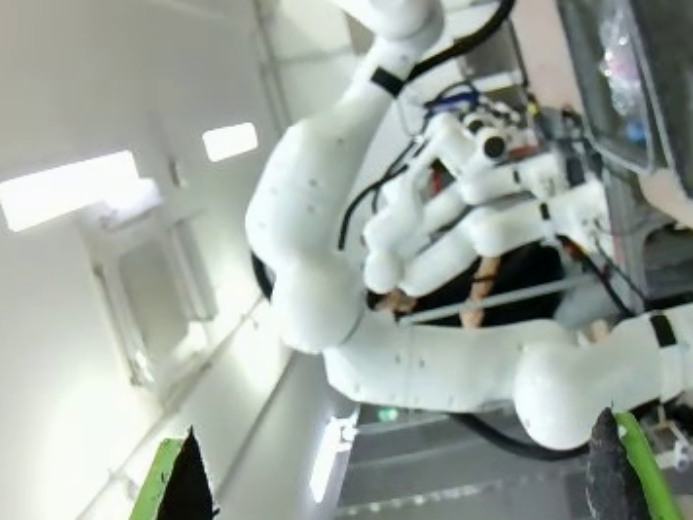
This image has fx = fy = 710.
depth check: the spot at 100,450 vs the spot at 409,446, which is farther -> The spot at 409,446.
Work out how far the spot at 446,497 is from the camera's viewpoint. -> 4.53 m.
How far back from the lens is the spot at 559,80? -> 2.05 m.
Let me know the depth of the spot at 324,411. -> 5.46 m.
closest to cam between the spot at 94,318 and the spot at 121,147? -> The spot at 94,318.
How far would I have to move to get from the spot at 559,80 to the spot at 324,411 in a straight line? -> 3.91 m.
